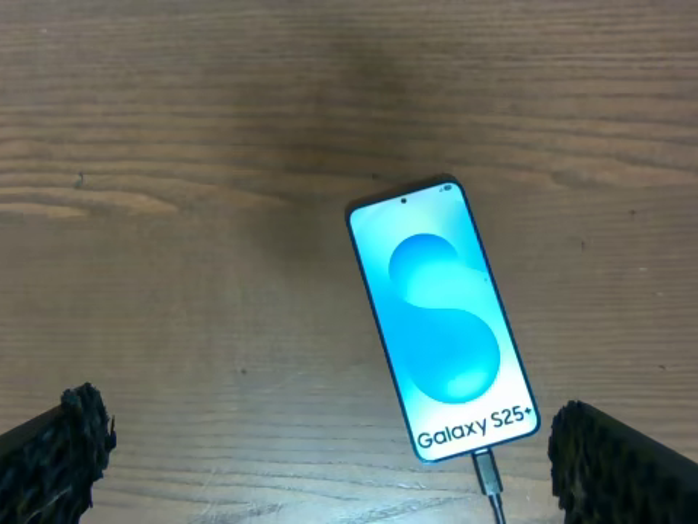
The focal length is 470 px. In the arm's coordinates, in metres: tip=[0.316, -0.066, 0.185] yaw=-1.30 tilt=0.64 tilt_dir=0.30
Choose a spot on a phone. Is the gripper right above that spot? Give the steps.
Phone: pixel (468, 408)
Going straight down, the gripper lands at: (334, 375)
Offset right in the image ≈ 0.078 m
Offset up in the image ≈ -0.018 m
Image right, in the arm's axes = (cos(yaw), sin(yaw)) = (cos(-1.30), sin(-1.30)) = (0.267, -0.964)
Image up, in the arm's axes = (-sin(yaw), cos(yaw)) = (0.964, 0.267)
Move = offset right * image right + offset up * image up = 0.078 * (0.267, -0.964) + (-0.018) * (0.964, 0.267) = (0.003, -0.080) m
New position = tip + move = (0.316, -0.066) + (0.003, -0.080) = (0.319, -0.146) m
Length of the move = sqrt(0.003^2 + (-0.080)^2) = 0.080 m
Lined up (within 0.02 m)? 0.080 >= 0.02, so no
